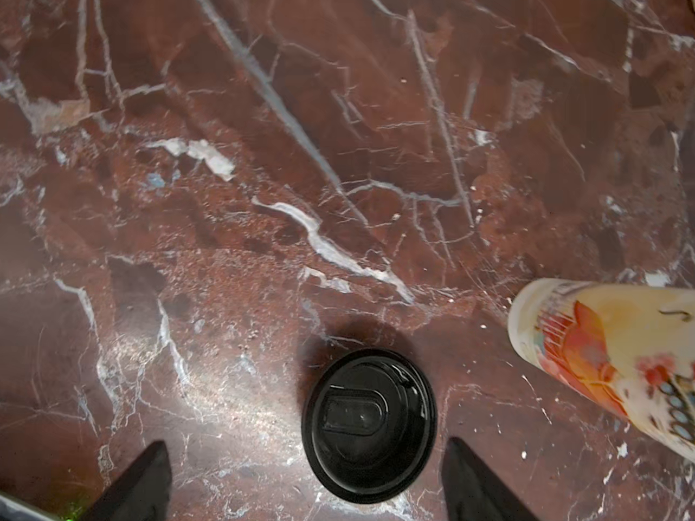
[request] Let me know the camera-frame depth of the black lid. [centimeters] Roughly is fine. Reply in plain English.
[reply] 25 cm, roughly.
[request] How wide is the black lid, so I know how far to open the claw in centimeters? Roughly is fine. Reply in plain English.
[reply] 9 cm
